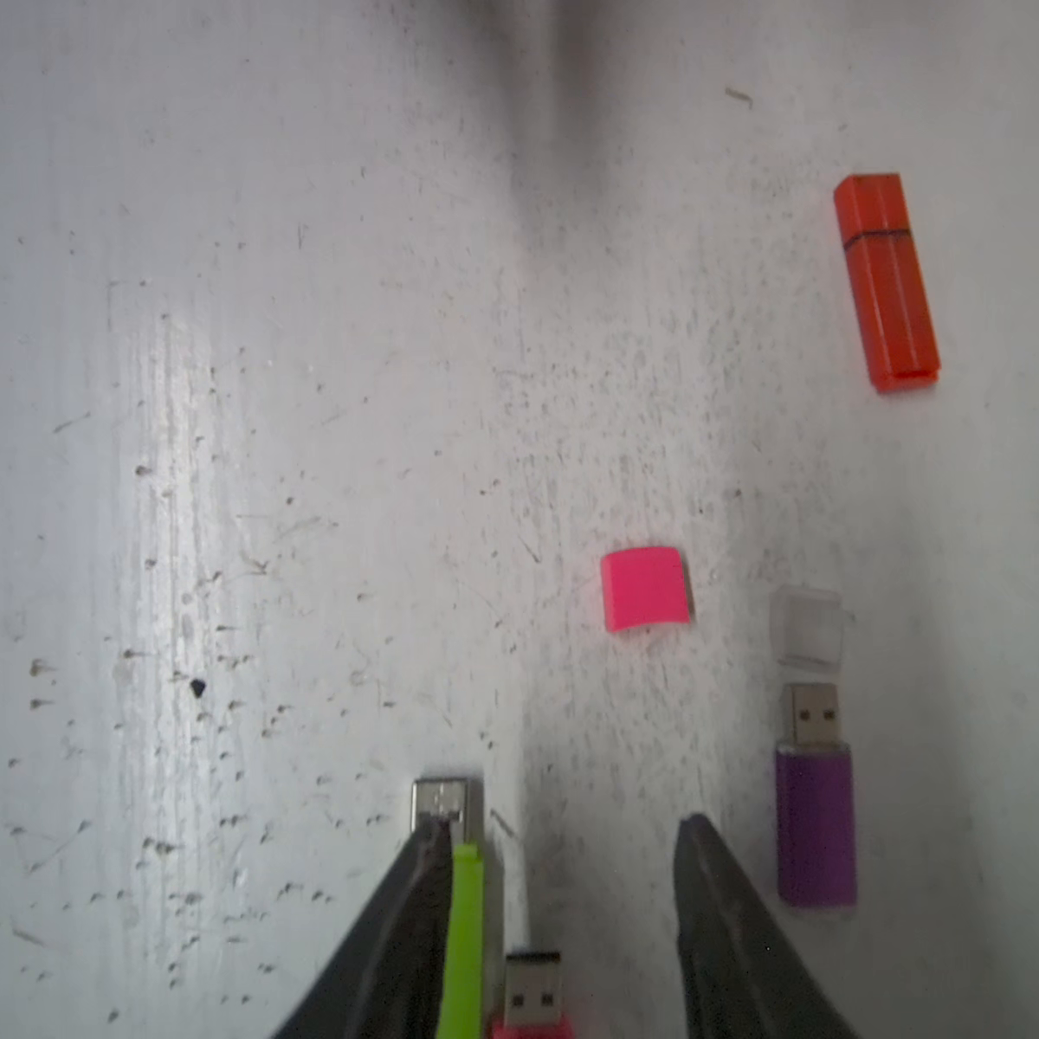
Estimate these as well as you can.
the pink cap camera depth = 0.13 m.
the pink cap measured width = 0.02 m.
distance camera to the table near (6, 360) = 0.13 m.
